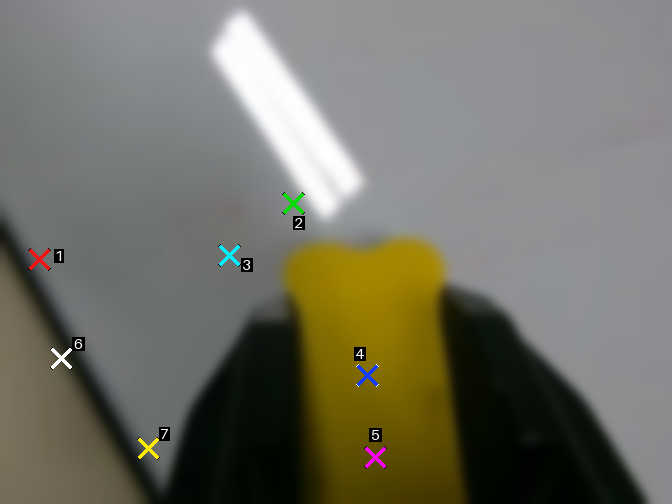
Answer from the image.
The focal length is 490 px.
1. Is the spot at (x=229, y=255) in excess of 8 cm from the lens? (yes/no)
yes
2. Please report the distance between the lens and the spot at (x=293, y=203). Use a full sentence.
The spot at (x=293, y=203) is at a depth of 12.4 cm.
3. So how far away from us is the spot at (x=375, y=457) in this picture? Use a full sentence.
Relative to the camera, the spot at (x=375, y=457) sits at a depth of 7.9 cm.
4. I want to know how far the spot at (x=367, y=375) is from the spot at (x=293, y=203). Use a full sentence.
distance from the spot at (x=367, y=375) to the spot at (x=293, y=203) is roughly 5.4 cm
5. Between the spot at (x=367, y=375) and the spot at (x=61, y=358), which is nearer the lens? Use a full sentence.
The spot at (x=61, y=358) and the spot at (x=367, y=375) differ in depth, and the closer of them is the spot at (x=367, y=375).
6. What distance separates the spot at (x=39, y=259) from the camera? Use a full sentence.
The camera sees the spot at (x=39, y=259) at a depth of 11.6 cm.
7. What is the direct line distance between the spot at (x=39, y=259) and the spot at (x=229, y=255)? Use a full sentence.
The direct distance between the spot at (x=39, y=259) and the spot at (x=229, y=255) works out to 4.7 cm.
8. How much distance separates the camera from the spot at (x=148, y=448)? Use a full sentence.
The depth of the spot at (x=148, y=448) is 10.8 cm.
